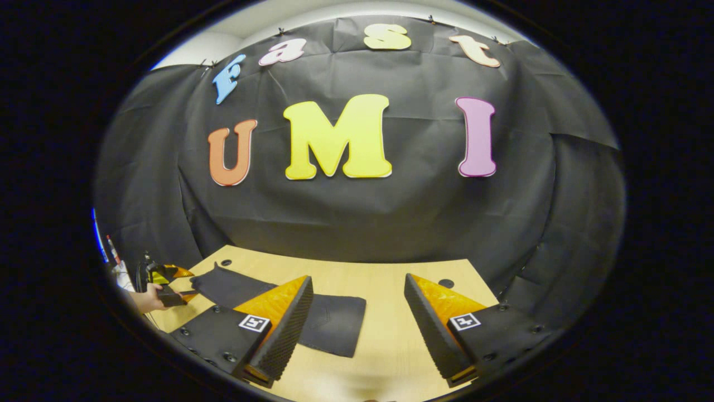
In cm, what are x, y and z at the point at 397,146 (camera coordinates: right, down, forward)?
(12.2, -20.3, 51.6)

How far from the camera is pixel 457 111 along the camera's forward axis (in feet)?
1.44

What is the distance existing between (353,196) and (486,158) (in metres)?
0.45

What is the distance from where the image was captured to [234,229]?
2.551 ft

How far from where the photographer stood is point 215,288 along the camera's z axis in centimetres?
39.4

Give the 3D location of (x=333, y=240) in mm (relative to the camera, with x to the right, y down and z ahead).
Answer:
(-89, 145, 645)

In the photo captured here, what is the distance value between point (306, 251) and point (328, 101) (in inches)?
25.82

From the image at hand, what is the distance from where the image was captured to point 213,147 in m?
0.68

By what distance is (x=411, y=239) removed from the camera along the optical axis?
57.3 centimetres

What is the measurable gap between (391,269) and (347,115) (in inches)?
23.71

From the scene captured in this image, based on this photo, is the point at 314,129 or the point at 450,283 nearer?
the point at 450,283

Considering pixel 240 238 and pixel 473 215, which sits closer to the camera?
pixel 473 215

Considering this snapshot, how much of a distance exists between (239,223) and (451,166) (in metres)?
0.94

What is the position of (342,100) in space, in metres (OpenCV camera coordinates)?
(-0.052, -0.413, 0.533)

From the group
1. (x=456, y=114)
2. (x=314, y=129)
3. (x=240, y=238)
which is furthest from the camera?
(x=240, y=238)

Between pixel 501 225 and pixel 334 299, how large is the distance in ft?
1.94

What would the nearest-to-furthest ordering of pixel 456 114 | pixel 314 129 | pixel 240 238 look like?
pixel 456 114, pixel 314 129, pixel 240 238

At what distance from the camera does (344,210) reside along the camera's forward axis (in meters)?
0.60

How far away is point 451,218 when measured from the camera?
521mm

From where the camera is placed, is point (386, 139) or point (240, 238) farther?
point (240, 238)

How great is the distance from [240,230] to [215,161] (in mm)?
436

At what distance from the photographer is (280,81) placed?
0.57 meters

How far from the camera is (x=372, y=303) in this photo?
1.353ft
